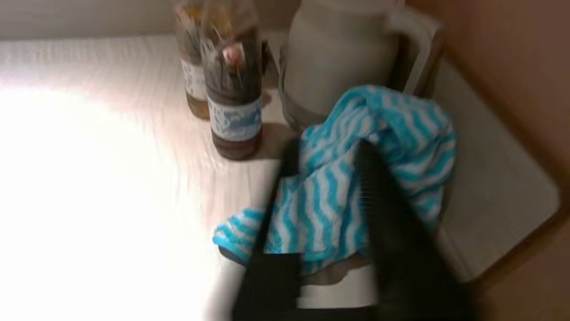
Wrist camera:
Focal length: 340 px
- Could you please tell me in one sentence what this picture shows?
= A dark gripper reaches toward a crumpled blue and white cloth on a pale surface, with jars and a grey pitcher-like container nearby.
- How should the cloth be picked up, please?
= Pinch a raised fold and lift gently.
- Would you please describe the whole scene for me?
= Several household items sit on a light surface that is very brightly lit on the left. Two jars with dark contents stand near a grey container with a handle, and a wavy-striped blue and white cloth lies in front of them. The dark, blurry fingers of a gripper extend in from the bottom of the view.
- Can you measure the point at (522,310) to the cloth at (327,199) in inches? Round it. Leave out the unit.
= 9
